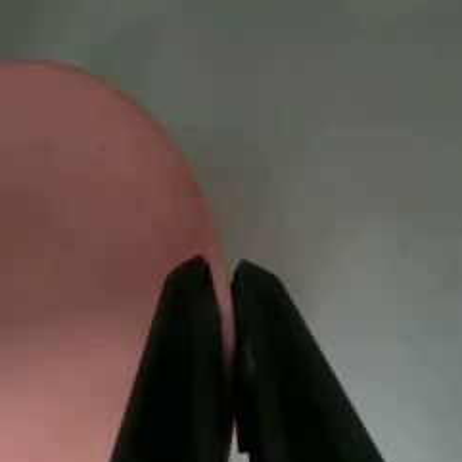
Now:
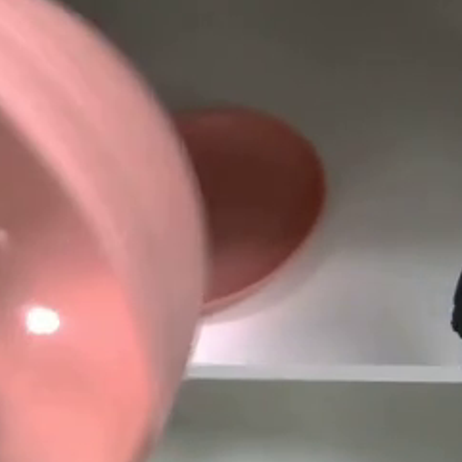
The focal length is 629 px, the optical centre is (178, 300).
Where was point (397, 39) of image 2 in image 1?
out of view
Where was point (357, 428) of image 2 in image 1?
out of view
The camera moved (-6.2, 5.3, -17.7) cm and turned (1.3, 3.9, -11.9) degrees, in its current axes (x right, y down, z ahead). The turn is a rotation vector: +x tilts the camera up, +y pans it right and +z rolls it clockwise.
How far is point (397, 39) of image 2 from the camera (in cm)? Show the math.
Same point in image 1: out of view, so can't triangulate
Estimated depth: about 43.8 cm
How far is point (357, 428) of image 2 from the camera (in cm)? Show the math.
Same point in image 1: out of view, so can't triangulate
Estimated depth: about 57.8 cm
